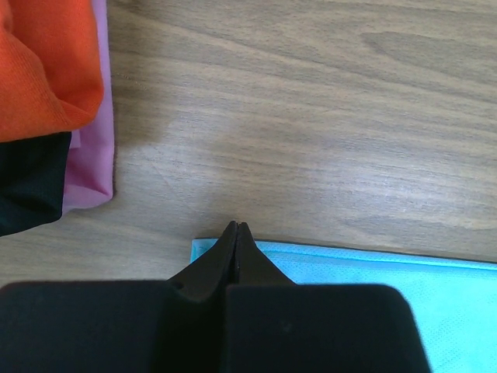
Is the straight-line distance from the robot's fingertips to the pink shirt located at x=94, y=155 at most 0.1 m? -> Yes
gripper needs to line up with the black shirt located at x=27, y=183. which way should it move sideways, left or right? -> left
